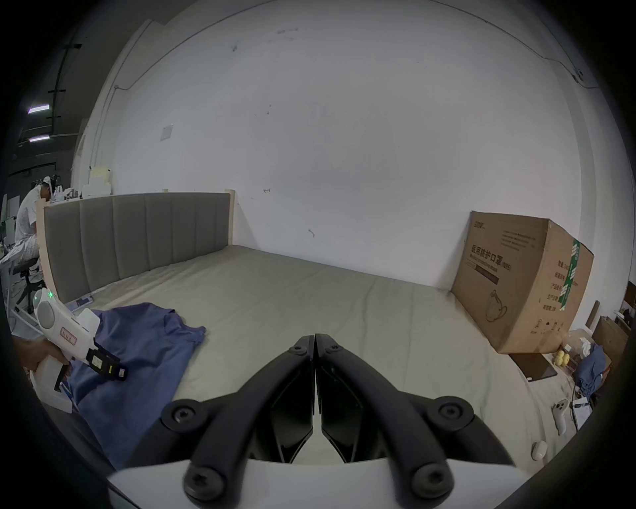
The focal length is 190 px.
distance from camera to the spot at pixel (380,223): 1010 mm
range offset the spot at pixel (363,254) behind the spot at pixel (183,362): 770 mm
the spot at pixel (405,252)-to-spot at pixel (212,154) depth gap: 164 mm
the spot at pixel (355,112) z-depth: 880 mm
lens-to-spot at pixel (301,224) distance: 1129 mm
